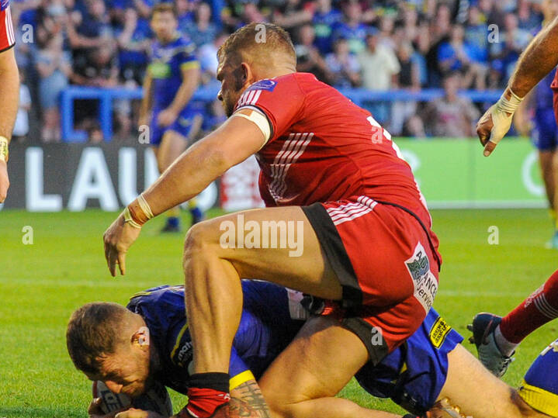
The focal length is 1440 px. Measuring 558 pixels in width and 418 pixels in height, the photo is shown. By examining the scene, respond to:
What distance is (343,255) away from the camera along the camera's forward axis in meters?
5.19

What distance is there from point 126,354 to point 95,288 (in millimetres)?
6508

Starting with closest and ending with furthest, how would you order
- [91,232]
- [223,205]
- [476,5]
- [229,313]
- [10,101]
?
[229,313] < [10,101] < [91,232] < [223,205] < [476,5]

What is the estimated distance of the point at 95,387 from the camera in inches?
221

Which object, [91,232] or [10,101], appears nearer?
[10,101]

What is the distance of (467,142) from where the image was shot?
76.6 feet

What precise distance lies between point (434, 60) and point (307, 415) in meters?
20.3

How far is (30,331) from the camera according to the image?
9.18m

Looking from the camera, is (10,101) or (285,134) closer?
(285,134)

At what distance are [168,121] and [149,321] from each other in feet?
40.6

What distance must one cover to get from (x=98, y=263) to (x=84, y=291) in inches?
93.9

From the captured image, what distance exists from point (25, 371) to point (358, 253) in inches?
114

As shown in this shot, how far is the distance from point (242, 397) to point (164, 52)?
13164 millimetres

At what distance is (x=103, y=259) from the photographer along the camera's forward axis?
1421 centimetres

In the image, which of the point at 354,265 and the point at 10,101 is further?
the point at 10,101

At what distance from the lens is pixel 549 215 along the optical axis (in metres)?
21.8

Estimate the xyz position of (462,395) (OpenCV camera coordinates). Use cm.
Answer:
(71, 72, 554)

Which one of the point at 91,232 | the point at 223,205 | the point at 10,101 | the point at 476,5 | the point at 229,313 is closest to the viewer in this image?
the point at 229,313

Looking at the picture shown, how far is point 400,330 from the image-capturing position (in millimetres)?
5382

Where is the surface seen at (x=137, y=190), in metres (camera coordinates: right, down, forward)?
(-2.05, -0.27, 20.95)

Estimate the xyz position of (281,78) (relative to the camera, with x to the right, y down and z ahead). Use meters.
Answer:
(0.01, -0.48, 5.39)

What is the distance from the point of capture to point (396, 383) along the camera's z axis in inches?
217

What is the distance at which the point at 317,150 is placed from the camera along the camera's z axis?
216 inches
